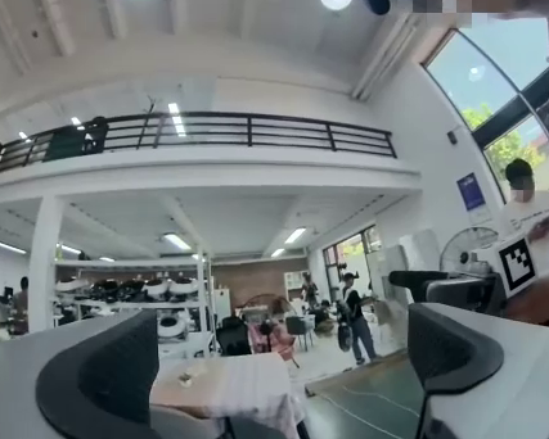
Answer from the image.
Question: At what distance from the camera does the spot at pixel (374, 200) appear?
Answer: 155.6 in

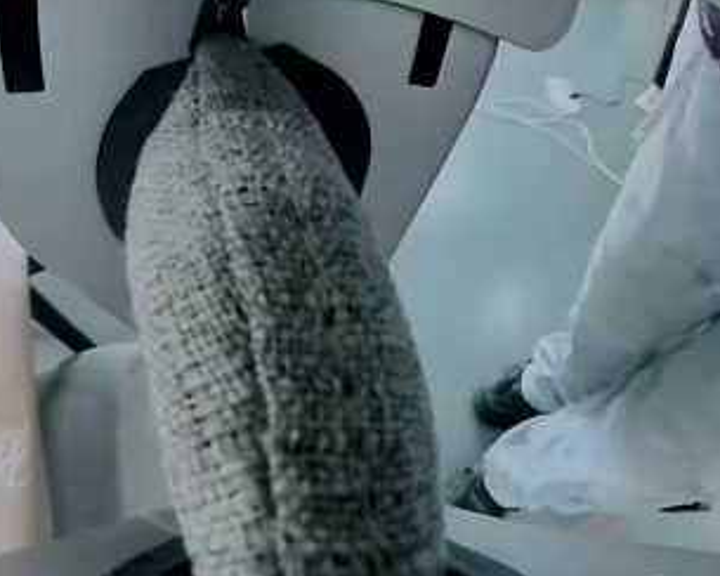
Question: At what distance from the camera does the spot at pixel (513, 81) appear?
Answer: 55.6 in

